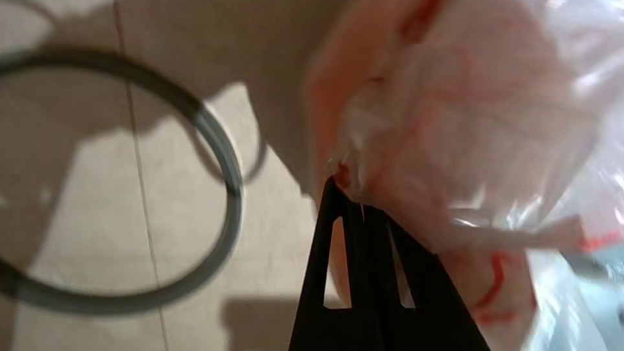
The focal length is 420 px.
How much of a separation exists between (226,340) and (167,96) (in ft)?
0.947

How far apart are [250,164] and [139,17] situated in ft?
0.497

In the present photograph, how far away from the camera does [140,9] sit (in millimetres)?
341

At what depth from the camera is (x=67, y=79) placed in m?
0.351

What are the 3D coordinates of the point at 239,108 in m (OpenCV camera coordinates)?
(-0.064, -0.060, 0.382)

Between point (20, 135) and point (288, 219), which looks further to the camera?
point (288, 219)

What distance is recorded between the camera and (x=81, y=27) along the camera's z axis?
339mm

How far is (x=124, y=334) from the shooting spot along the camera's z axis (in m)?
0.460

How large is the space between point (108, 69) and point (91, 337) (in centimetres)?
29.2

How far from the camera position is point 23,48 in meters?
0.338

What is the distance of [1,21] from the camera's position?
330 mm

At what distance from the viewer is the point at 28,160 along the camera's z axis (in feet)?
1.213

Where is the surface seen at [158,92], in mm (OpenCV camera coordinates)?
(-131, -71, 366)

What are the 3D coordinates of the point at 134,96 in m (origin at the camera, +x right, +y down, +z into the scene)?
(-0.151, -0.067, 0.365)

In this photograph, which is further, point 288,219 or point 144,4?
point 288,219

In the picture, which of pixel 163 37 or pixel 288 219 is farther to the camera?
pixel 288 219

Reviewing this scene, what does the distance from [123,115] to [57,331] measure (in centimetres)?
25.6

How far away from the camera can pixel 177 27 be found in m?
0.350

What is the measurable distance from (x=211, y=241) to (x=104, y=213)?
0.103 metres

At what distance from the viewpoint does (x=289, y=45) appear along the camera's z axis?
1.194 ft

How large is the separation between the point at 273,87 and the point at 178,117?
3.43 inches
